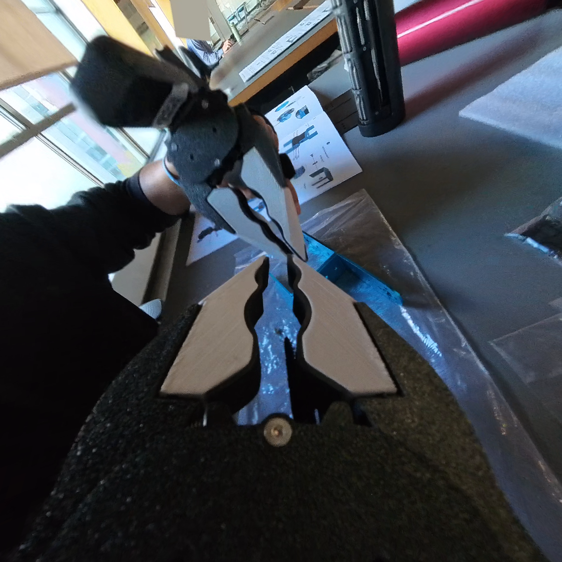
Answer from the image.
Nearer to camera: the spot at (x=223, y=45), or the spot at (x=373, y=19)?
Looks like the spot at (x=373, y=19).
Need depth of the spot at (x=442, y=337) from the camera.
The depth is 15.5 cm.
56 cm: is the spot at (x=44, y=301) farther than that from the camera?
no
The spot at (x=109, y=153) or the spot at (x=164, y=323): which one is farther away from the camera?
My answer is the spot at (x=109, y=153).
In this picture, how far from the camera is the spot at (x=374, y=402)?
Estimated at 6.1 cm.
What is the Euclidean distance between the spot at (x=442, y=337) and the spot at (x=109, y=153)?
About 365.3 cm apart.
